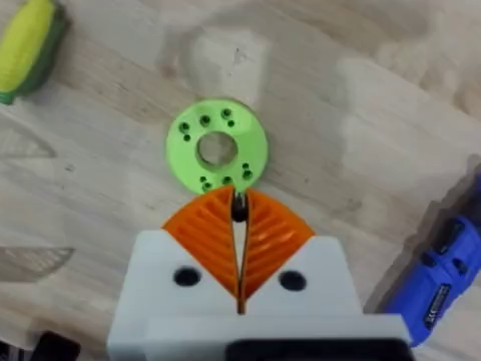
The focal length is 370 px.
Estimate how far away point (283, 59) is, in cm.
31.2
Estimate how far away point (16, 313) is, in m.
0.414
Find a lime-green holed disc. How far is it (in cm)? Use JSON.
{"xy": [214, 115], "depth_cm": 31.0}
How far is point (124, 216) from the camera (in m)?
0.369
